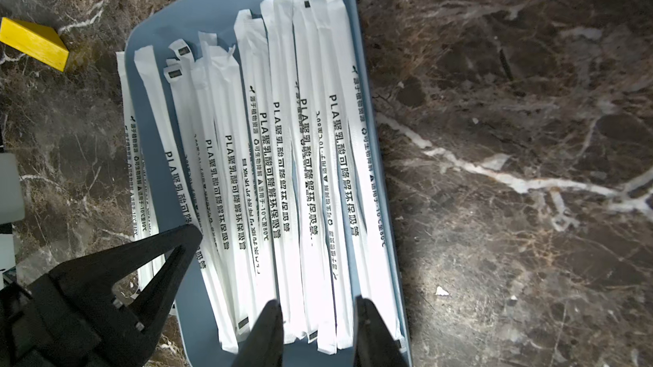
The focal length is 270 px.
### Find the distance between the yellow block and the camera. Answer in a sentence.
The yellow block sits 299 millimetres from the camera.

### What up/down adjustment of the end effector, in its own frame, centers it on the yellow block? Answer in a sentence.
In the wrist view, the vertical jog that puts the tool tip in line with the yellow block is 66 millimetres up.

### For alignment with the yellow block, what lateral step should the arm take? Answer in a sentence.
For the fingers to line up with the yellow block, the hand should shift 323 millimetres left.

